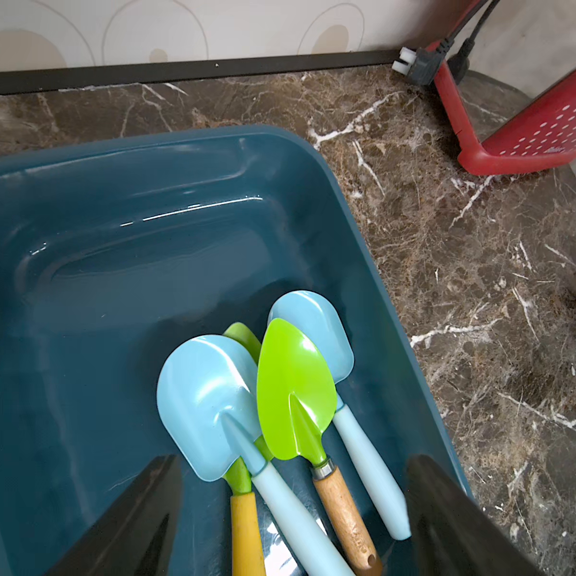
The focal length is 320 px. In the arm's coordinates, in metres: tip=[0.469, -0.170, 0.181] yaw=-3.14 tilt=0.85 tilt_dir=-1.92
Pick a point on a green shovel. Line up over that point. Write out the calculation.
Green shovel: pixel (294, 389)
Where the gripper would land: (214, 429)
Error right in the image ≈ 0.055 m
Error up in the image ≈ 0.026 m
Image right, in the arm's axes = (cos(yaw), sin(yaw)) = (cos(-3.14), sin(-3.14)) = (-1.000, -0.002)
Image up, in the arm's axes = (-sin(yaw), cos(yaw)) = (0.002, -1.000)
Move = error right × image right + error up × image up = 0.055 × (-1.000, -0.002) + 0.026 × (0.002, -1.000) = (-0.055, -0.026) m
Goal = tip + move = (0.469, -0.170) + (-0.055, -0.026) = (0.414, -0.196) m
Distance to move = √((-0.055)² + (-0.026)²) = 0.061 m
Already lined up (within 0.02 m)? 0.061 ≥ 0.02, so no
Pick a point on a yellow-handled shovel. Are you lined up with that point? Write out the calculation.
Yellow-handled shovel: pixel (248, 528)
Where the gripper would land: (214, 429)
Error right in the image ≈ 0.026 m
Error up in the image ≈ -0.058 m
Image right, in the arm's axes = (cos(yaw), sin(yaw)) = (cos(-3.14), sin(-3.14)) = (-1.000, -0.002)
Image up, in the arm's axes = (-sin(yaw), cos(yaw)) = (0.002, -1.000)
Move = error right × image right + error up × image up = 0.026 × (-1.000, -0.002) + (-0.058) × (0.002, -1.000) = (-0.026, 0.058) m
Goal = tip + move = (0.469, -0.170) + (-0.026, 0.058) = (0.443, -0.112) m
Distance to move = √((-0.026)² + 0.058²) = 0.064 m
Lined up (within 0.02 m)? 0.064 ≥ 0.02, so no
